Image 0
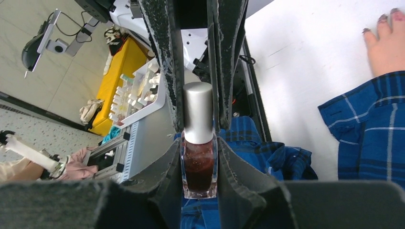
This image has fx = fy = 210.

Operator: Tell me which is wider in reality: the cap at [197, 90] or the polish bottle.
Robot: The polish bottle.
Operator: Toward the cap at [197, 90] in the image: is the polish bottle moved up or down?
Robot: Up.
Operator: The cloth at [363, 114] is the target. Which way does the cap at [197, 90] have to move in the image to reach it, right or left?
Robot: Right.
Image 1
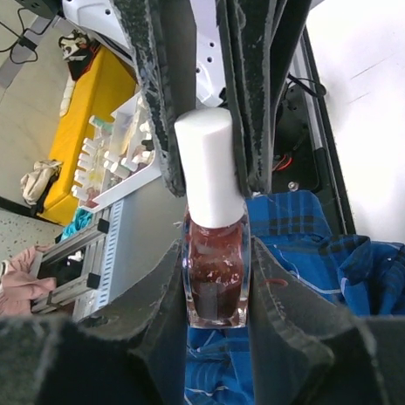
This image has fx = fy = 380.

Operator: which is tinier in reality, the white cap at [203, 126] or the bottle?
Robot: The white cap.
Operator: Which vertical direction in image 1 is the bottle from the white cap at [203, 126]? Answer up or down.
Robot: Down.
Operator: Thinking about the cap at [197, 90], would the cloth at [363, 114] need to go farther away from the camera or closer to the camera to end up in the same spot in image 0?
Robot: Closer.
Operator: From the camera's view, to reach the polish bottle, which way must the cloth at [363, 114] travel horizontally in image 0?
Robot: Left.
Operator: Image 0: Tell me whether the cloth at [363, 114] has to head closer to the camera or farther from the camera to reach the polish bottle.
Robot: Closer.
